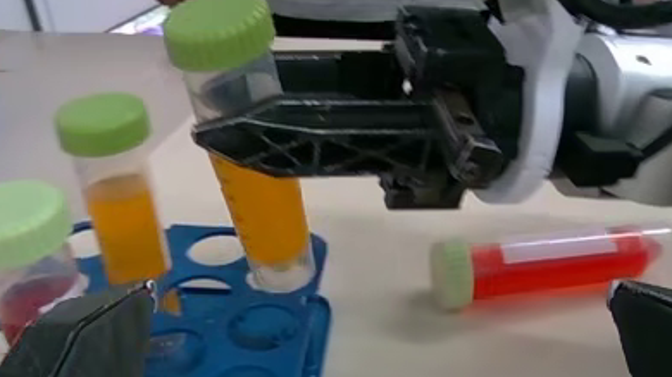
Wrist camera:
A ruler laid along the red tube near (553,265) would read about 10.9 centimetres.
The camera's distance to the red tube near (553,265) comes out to 31.6 centimetres.
